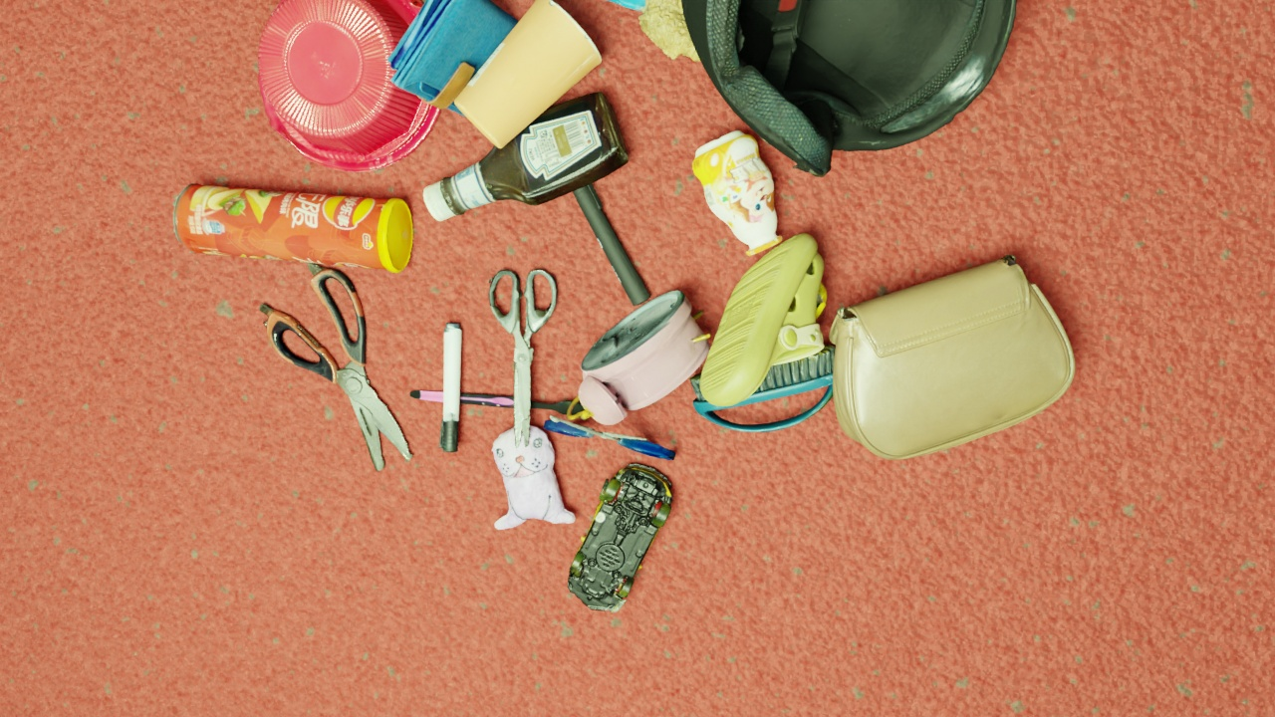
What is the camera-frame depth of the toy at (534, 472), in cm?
92.1
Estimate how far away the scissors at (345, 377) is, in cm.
94.1
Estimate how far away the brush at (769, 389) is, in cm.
86.6
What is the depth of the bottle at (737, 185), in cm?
83.4
